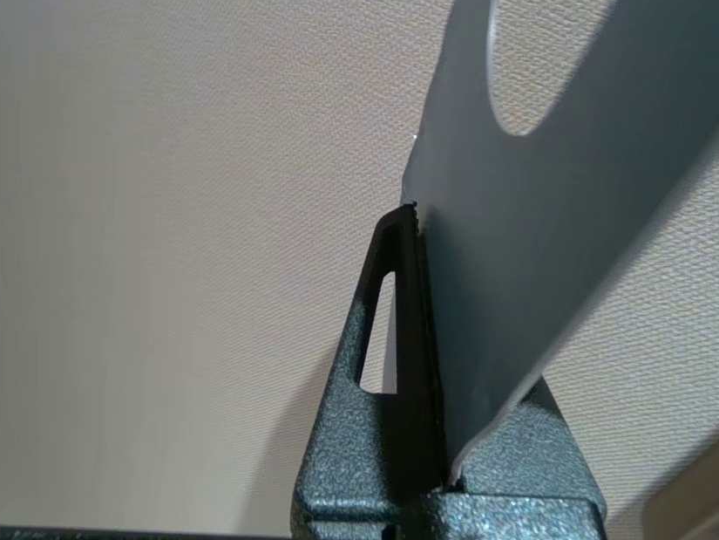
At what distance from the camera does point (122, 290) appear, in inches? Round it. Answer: 11 inches
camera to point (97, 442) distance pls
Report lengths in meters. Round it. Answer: 0.40 meters
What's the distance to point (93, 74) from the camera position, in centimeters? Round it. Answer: 21 centimeters
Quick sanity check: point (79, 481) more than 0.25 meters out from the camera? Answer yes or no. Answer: yes
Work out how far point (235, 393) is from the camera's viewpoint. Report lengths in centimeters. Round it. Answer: 25 centimeters
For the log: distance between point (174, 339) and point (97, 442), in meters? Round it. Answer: 0.20 meters
